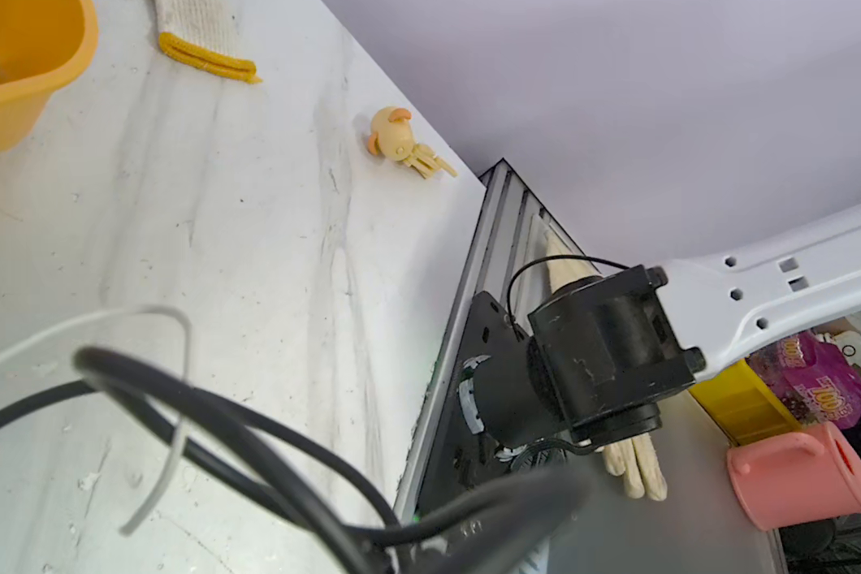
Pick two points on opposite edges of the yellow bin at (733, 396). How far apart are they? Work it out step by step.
True size ≈ 7.6 cm
Edges: (721, 428), (768, 388)
Size in pixels = √((768 − 721)² + (428 − 388)²) = 62 px
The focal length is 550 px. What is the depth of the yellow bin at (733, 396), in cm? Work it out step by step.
Distance from the camera = focal length × true size / size in pixels = 550 × 7.6 / 62 = 67.4 cm
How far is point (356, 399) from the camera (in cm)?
33.1
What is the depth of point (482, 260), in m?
0.51
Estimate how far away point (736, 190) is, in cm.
58.3
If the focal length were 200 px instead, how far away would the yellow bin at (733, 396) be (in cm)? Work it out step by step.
Distance from the camera = focal length × true size / size in pixels = 200 × 7.6 / 62 = 24.5 cm
